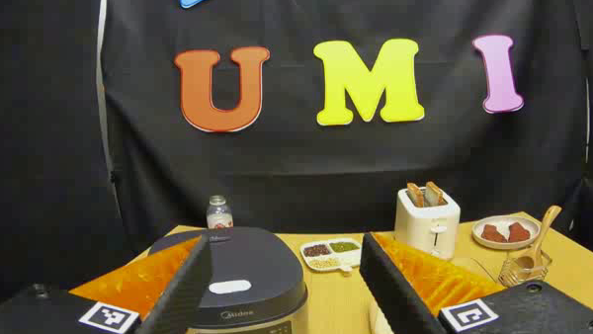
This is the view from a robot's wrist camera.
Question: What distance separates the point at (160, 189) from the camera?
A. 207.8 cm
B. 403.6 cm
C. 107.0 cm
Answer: C. 107.0 cm

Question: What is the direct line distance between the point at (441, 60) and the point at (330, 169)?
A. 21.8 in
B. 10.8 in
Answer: A. 21.8 in

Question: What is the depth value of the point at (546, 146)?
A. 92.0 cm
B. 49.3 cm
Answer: A. 92.0 cm

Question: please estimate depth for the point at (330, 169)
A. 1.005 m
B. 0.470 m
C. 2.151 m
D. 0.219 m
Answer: A. 1.005 m

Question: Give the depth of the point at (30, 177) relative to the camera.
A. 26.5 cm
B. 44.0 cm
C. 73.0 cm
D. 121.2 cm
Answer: C. 73.0 cm

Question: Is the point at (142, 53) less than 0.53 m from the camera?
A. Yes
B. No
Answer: B. No

